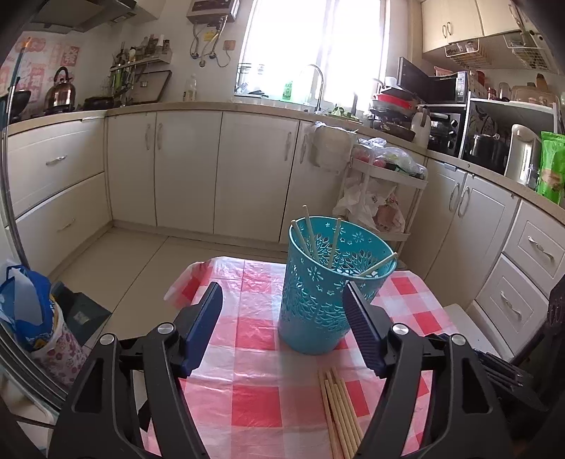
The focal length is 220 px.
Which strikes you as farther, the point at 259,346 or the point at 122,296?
the point at 122,296

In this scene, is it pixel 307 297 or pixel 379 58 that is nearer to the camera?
pixel 307 297

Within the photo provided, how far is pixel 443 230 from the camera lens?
33.22 inches

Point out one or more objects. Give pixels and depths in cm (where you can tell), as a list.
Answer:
- red-and-white checked tablecloth [254,395]: 19.7 cm
- blue bag [25,311]
- white trolley [385,198]: 81.4 cm
- teal perforated basket [328,282]: 19.4 cm

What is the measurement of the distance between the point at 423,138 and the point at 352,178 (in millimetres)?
645

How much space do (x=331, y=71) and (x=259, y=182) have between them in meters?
1.108

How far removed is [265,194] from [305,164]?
0.823ft

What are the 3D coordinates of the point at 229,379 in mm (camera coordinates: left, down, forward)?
(62, 179, 211)

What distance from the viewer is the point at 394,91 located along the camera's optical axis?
106.6 centimetres

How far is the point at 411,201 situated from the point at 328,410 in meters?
1.096

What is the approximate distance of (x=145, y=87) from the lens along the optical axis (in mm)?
1080

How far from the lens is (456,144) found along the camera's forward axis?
87.0 centimetres

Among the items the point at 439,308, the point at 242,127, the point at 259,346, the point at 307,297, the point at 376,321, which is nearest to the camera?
the point at 376,321

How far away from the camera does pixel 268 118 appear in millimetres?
921

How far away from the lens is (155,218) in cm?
113.4

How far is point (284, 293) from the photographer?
25.7 centimetres

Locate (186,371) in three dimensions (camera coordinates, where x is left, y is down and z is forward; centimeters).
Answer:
(3.4, 5.2, 6.2)

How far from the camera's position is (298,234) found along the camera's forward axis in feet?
0.822
